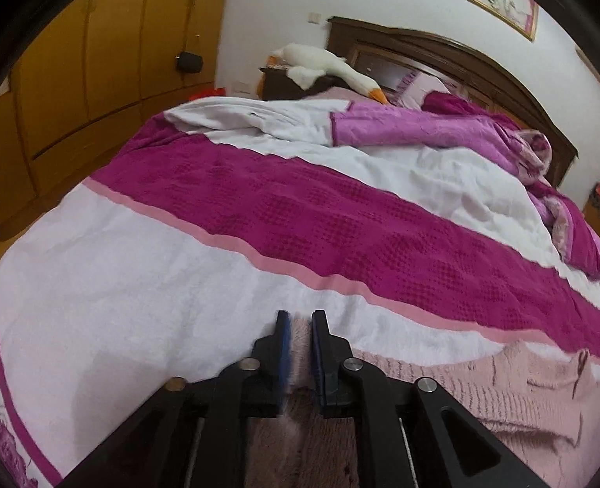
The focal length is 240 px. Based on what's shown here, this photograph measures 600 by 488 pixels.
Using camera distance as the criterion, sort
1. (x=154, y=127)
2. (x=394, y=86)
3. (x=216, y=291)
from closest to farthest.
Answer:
1. (x=216, y=291)
2. (x=154, y=127)
3. (x=394, y=86)

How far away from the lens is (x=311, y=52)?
43.91 inches

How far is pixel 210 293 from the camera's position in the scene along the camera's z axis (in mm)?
133

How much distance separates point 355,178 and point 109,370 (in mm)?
291

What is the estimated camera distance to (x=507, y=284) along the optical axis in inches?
7.30

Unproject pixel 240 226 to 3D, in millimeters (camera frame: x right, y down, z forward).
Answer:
(-45, -13, 180)

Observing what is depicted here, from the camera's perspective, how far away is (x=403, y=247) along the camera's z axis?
19.6 centimetres

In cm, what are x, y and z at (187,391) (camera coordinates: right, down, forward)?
(-3.5, 4.5, 5.8)

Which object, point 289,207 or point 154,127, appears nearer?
point 289,207

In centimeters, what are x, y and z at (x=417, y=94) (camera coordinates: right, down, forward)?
(65.5, -85.5, 104.9)

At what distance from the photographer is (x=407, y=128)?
0.33 metres

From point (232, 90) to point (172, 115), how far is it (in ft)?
5.77

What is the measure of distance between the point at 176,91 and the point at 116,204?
167.3 centimetres

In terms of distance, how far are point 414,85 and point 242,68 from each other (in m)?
1.27

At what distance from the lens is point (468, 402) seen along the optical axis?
0.09m

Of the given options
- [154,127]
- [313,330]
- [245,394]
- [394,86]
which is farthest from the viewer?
[394,86]

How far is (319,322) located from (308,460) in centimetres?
6.4

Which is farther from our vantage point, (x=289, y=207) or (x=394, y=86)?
(x=394, y=86)

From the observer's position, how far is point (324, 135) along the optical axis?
35.5 cm

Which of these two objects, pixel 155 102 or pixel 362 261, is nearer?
pixel 362 261

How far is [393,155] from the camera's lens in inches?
13.16

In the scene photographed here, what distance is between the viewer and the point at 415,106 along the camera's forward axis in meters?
1.06

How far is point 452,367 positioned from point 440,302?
0.197 feet
